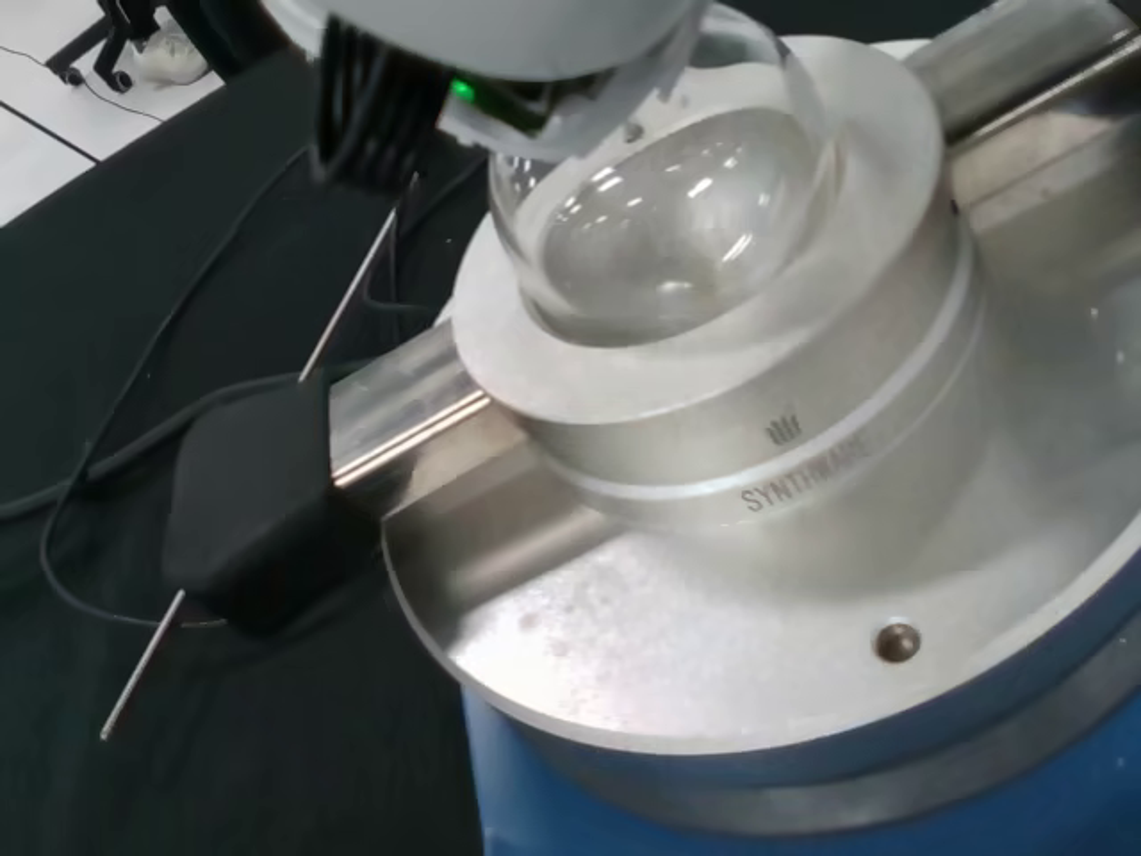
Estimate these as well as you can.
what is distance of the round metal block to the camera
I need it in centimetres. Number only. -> 14.4
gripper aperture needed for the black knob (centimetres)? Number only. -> 3.0
